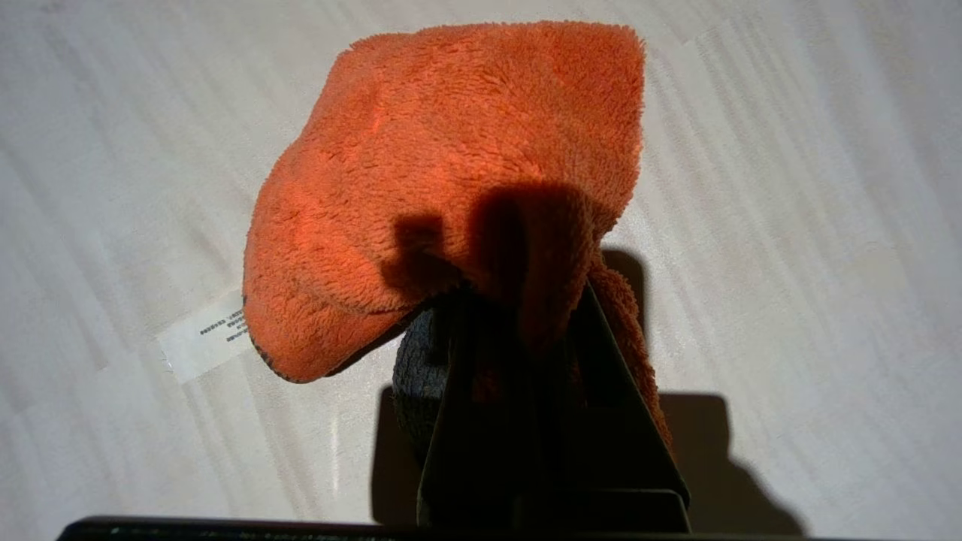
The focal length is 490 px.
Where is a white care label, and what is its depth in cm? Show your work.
Position in the image: (203, 341)
Edges: (195, 312), (222, 364)
Size in the image = sqrt((222 - 195)^2 + (364 - 312)^2) = 59 px
Physical size ≈ 2.2 cm
Distance = focal length * physical size / size in the image = 490 * 2.2 / 59 = 18.3 cm
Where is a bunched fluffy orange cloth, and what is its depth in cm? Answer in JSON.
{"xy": [451, 173], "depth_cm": 9.2}
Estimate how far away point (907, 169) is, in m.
0.172
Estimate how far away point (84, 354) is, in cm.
17.6
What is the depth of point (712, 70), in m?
0.176
